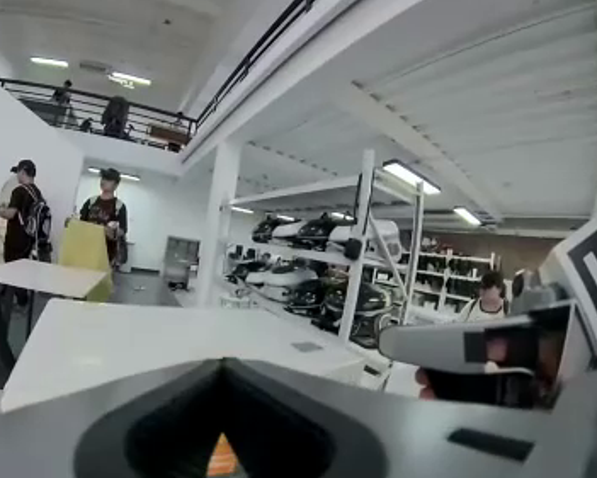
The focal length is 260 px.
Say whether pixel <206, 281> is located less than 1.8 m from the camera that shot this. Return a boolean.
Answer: False
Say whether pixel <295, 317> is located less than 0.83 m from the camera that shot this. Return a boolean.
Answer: False
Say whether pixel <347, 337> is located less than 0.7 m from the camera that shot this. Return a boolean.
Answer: False
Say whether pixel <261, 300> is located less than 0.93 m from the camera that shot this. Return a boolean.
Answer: False
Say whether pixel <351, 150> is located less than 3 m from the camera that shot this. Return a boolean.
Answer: False
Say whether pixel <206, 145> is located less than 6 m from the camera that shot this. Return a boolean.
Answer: True
